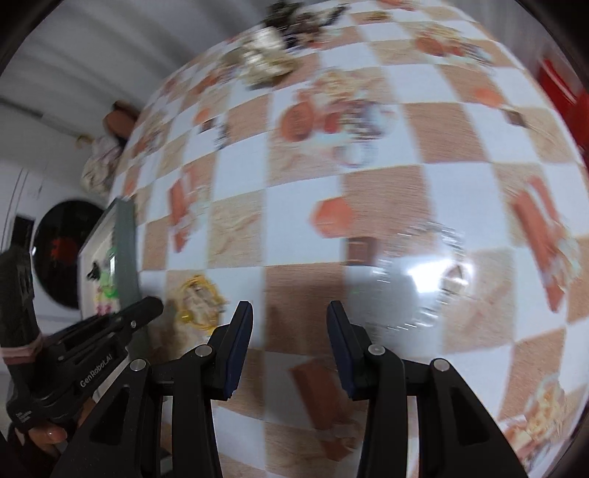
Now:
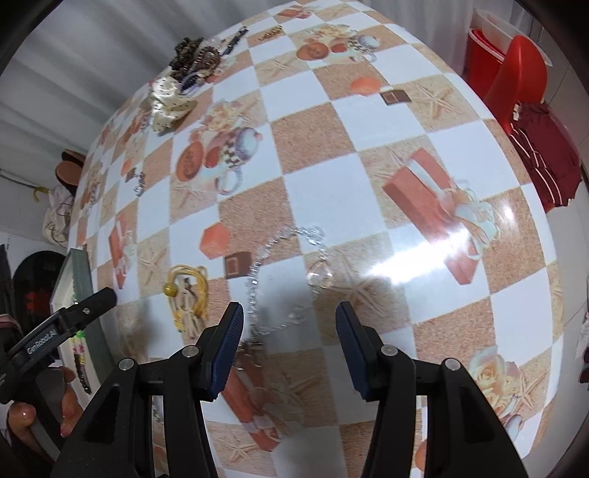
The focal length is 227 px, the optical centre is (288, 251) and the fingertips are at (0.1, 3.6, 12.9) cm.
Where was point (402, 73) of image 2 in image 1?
[518, 96]
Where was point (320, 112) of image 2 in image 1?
[451, 110]
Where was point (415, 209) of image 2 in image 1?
[531, 233]
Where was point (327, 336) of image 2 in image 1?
[446, 344]
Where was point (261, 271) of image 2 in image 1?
[393, 264]
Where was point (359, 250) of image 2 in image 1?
[488, 262]
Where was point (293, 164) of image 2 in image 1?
[432, 155]
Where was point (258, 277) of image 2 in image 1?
[389, 270]
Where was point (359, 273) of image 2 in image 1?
[486, 284]
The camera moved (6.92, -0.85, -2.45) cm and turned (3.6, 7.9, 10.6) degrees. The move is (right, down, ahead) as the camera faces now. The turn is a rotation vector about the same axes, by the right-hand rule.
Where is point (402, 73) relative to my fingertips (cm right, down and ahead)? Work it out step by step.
In image 1: (518, 96)
Lens distortion: too large to triangulate
Estimated depth: about 15.3 cm
Right of the camera: about 11.5 cm
Down from the camera: about -17.9 cm
Offset = (right, down, depth) - fingertips = (11.5, -17.9, 15.3) - (0.1, 3.6, 12.9) = (11.4, -21.5, 2.4) cm
Is that point where the fingertips would close? no
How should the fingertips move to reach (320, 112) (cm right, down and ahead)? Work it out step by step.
In image 1: (451, 110)
Lens distortion: too large to triangulate
Estimated depth: about 17.7 cm
Right of the camera: about 2.9 cm
Down from the camera: about -12.6 cm
Offset = (right, down, depth) - fingertips = (2.9, -12.6, 17.7) - (0.1, 3.6, 12.9) = (2.8, -16.2, 4.8) cm
Is that point where the fingertips would close? no
